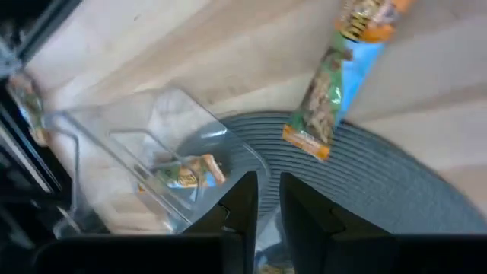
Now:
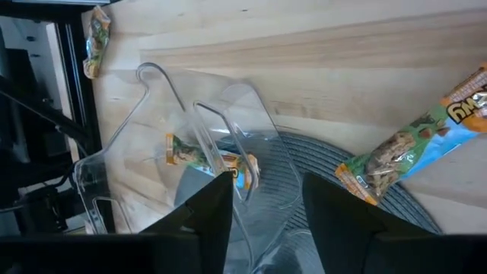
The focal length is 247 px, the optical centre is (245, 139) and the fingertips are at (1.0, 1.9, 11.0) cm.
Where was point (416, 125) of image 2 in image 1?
[323, 60]
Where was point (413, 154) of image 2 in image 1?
[337, 89]
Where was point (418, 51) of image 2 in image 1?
out of view
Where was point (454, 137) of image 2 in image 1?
[363, 56]
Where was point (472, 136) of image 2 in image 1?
[378, 48]
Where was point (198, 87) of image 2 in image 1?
[134, 110]
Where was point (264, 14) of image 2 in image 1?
[153, 13]
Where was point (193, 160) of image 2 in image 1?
[160, 180]
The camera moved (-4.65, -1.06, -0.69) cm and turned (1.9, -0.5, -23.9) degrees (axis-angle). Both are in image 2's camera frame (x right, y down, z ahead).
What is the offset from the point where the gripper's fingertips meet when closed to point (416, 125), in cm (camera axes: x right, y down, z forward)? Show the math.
Match in image 1: (323, 60)
Lens distortion: small
Without the rotation = (323, 60) rotated by (-1.9, 0.5, 23.9) degrees = (348, 107)
Shift in x = 348 - 416 = -68 px
Pixels from centre = 348 - 245 = 103 px
Depth = (focal length * move right - pixels from centre * move ahead) / shift = (247 * (-4.65) - 103 * (-0.69)) / (-68) = (-1148.55 - (-71.07)) / (-68) = -1077.48 / (-68) = 15.8 cm
Right of the camera = (x - centre x) * depth / focal length = (416 - 245) * 15.8 / 247 = 10.9 cm
Down from the camera = (y - centre y) * depth / focal length = (125 - 139) * 15.8 / 247 = -0.9 cm
Offset = (right, down, depth) - fingertips = (10.9, -0.9, 15.8) - (1.0, 1.9, 11.0) = (9.9, -2.8, 4.8) cm
If I closed now, would that point be between the fingertips? no
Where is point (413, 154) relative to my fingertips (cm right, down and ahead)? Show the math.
Match in image 1: (337, 89)
Lens distortion: small
Without the rotation = (337, 89) rotated by (-1.9, 0.5, 23.9) degrees = (350, 139)
Shift in x = 350 - 413 = -63 px
Pixels from centre = 350 - 245 = 105 px
Depth = (focal length * move right - pixels from centre * move ahead) / shift = (247 * (-4.65) - 105 * (-0.69)) / (-63) = (-1148.55 - (-72.45)) / (-63) = -1076.1 / (-63) = 17.1 cm
Right of the camera ≈ 11.8 cm
Down from the camera ≈ 1.1 cm
Offset = (right, down, depth) - fingertips = (11.8, 1.1, 17.1) - (1.0, 1.9, 11.0) = (10.8, -0.8, 6.1) cm
If I closed now, would that point be between the fingertips? no
